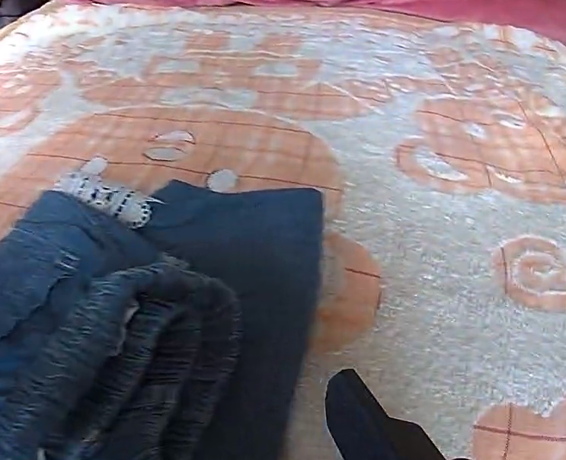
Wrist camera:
Please identify which of pixel <481, 442> and pixel <149, 219> is nearest the camera. Answer in JSON.
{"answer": "pixel <481, 442>"}
What's the z-distance of the pants seen at <254, 237> from the camera (inches)? Answer in JSON.
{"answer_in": 10.0}
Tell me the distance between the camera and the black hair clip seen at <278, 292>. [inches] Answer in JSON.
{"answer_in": null}
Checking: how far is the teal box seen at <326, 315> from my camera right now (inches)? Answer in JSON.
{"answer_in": null}
